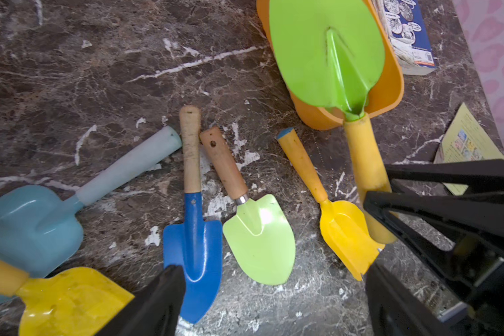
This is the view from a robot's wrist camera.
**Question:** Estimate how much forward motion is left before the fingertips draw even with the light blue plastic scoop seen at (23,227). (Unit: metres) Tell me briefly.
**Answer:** 0.085 m from the fingertips.

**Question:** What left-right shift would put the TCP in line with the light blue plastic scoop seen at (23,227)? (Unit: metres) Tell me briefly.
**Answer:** Close to 0.221 m left.

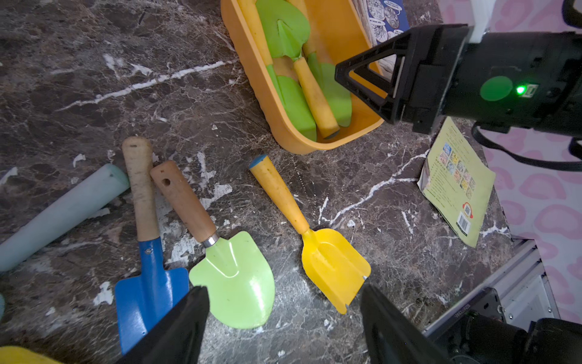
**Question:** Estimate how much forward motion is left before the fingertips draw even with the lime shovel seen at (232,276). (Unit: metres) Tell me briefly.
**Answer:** 0.094 m from the fingertips.

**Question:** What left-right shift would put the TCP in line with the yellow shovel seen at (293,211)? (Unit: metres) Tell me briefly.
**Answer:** Close to 0.011 m right.

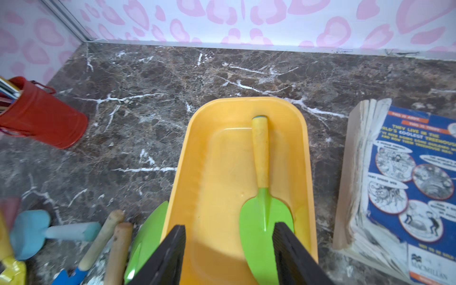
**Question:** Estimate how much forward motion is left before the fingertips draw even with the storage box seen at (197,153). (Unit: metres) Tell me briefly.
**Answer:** 0.156 m from the fingertips.

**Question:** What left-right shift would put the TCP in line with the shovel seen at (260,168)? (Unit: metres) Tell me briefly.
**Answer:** Close to 0.050 m right.

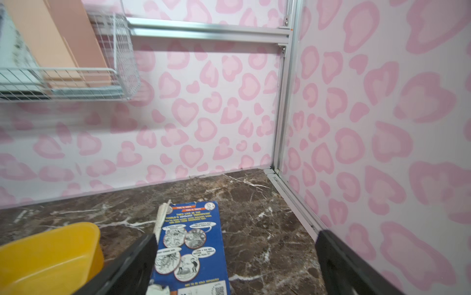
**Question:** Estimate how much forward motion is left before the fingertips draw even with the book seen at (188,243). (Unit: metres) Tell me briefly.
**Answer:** 0.128 m from the fingertips.

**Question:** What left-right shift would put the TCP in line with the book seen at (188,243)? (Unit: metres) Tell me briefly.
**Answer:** Close to 0.082 m left.

